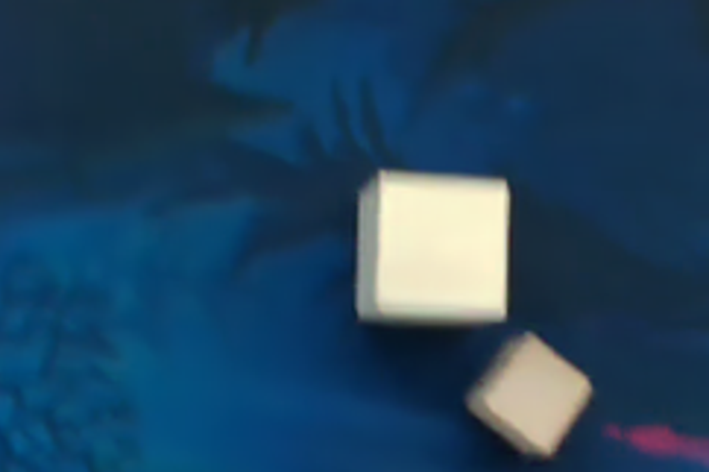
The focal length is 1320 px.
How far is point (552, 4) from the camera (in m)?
0.338
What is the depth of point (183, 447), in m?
0.320
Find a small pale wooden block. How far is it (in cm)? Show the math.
Location: (531, 394)
Endpoints: (492, 367), (570, 425)
Size in the image = √((570 - 492)² + (425 - 367)²) = 97 px
True size ≈ 2.3 cm
Depth = focal length · true size / size in the image = 1320 · 2.3 / 97 = 31.3 cm
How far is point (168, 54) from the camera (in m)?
0.321
